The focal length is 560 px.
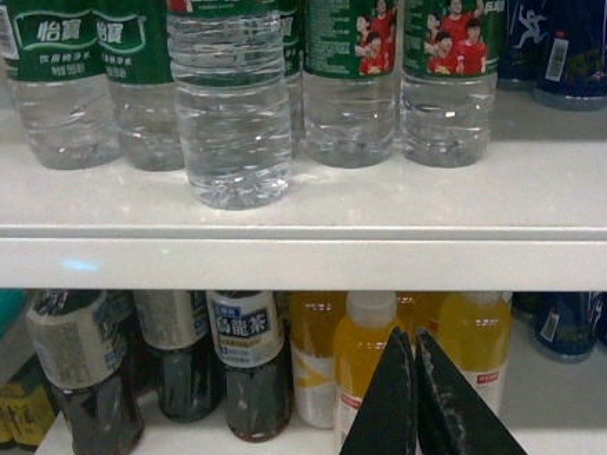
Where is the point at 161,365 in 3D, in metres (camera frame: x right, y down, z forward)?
(-0.133, 0.131, 0.535)

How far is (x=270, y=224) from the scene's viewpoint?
0.315 meters

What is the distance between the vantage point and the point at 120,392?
0.513 meters

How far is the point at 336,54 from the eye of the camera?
1.106 ft

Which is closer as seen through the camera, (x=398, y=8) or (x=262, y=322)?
(x=398, y=8)

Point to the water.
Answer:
[231,57]

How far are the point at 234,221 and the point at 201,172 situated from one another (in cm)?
3.6

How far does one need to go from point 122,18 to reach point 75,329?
0.253 meters

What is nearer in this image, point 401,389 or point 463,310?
point 401,389

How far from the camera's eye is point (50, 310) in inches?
18.00

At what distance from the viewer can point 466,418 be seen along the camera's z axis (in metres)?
0.074

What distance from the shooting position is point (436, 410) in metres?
0.078

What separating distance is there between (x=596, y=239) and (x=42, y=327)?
0.409 meters

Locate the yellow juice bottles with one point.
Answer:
(365, 360)

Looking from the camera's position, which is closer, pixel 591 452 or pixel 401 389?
pixel 401 389

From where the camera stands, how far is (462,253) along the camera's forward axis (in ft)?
0.975

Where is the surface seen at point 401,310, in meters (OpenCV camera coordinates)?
(0.084, 0.072, 0.468)

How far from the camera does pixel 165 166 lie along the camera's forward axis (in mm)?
384

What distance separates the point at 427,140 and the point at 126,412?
371mm
